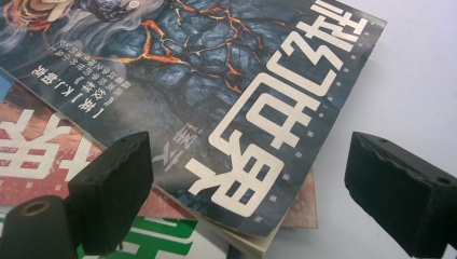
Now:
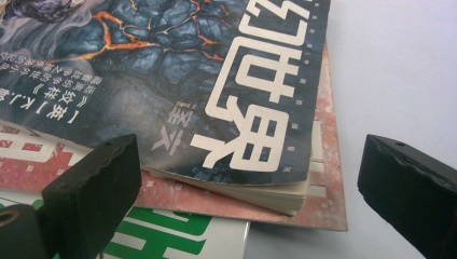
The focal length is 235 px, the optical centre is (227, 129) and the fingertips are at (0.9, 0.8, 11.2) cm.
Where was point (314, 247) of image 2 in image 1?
[293, 242]
